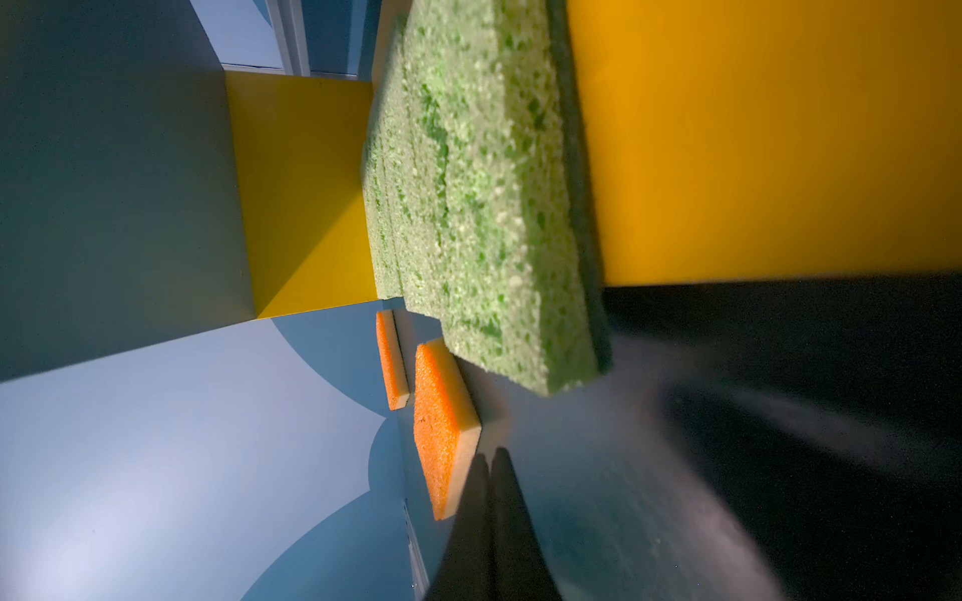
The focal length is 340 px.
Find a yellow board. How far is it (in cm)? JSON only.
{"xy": [298, 119], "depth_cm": 30.7}
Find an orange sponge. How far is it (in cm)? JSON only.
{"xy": [446, 416], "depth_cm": 20.1}
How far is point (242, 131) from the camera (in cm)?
28.8
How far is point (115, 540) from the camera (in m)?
0.50
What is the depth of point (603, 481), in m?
0.10
